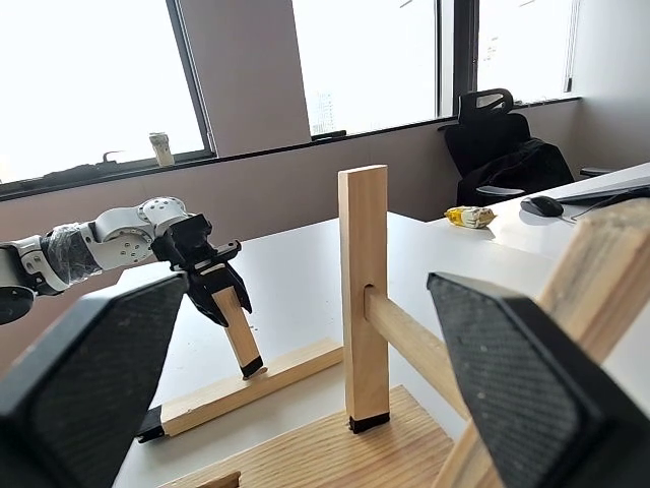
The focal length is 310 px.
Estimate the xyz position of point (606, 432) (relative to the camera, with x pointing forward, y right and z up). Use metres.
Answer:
(0.044, 0.042, -0.024)

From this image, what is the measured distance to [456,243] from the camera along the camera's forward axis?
65.9 centimetres

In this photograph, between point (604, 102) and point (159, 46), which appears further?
point (604, 102)

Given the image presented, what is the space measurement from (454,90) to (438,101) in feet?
0.32

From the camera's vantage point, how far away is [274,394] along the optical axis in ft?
1.13

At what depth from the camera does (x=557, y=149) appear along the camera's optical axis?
1480mm

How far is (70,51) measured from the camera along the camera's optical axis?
4.025 ft

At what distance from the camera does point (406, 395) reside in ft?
0.97

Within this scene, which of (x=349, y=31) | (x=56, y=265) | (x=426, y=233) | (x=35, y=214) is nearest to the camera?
(x=56, y=265)

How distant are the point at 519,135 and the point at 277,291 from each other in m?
1.67

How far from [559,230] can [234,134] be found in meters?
1.27

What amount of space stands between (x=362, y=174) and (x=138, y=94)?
59.92 inches

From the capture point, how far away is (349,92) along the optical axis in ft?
5.32

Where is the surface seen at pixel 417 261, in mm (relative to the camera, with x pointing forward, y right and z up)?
(605, 203, 1)

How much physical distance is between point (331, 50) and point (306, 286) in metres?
1.46

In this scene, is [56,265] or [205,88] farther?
[205,88]

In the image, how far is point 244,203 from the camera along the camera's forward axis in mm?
1472

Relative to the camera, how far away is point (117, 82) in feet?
4.29

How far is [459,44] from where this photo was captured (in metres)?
1.69

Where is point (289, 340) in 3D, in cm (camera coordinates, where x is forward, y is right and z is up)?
(43.6, -3.5, -11.0)

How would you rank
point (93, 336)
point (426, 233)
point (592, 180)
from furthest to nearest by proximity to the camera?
point (592, 180), point (426, 233), point (93, 336)

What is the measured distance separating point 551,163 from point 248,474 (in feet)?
5.91

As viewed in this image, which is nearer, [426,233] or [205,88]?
[426,233]
